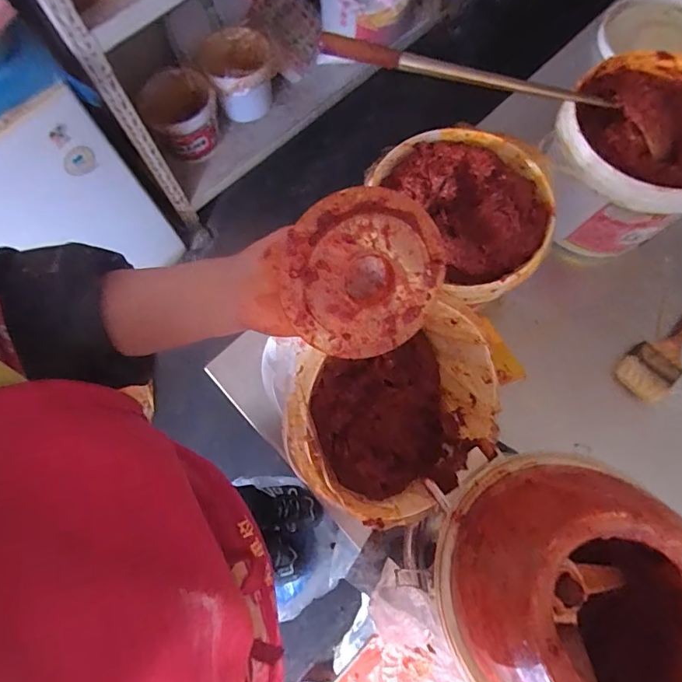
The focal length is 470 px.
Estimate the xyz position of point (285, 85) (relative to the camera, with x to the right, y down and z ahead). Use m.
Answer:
(-0.208, -0.948, 1.642)

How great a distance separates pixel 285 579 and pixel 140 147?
47.30 inches

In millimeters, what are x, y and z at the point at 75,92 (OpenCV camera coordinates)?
(-621, -582, 1026)

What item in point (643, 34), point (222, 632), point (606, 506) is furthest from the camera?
point (643, 34)

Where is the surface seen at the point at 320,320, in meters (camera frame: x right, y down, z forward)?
(-0.014, -0.015, 0.300)

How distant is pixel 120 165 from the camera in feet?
3.852

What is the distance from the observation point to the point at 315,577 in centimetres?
114.9

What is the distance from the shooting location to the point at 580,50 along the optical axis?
1068 millimetres

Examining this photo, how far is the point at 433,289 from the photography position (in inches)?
12.82

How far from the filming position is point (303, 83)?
1.654m

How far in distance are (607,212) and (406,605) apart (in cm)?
58.5

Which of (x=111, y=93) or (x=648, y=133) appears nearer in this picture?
(x=648, y=133)

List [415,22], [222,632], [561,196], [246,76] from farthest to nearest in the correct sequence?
[415,22] → [246,76] → [561,196] → [222,632]

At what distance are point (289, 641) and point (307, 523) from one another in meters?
0.405

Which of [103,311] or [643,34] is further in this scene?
[643,34]

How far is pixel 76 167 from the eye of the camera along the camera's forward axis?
1.119 metres

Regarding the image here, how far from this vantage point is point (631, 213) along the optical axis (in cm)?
66.6

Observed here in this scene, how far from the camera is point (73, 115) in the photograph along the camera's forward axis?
3.331 feet

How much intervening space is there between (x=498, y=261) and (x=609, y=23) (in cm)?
87.4

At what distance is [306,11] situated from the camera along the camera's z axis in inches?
75.61

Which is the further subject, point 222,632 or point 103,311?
point 103,311

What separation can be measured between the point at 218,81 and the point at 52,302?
4.917 ft

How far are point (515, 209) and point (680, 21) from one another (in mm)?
860
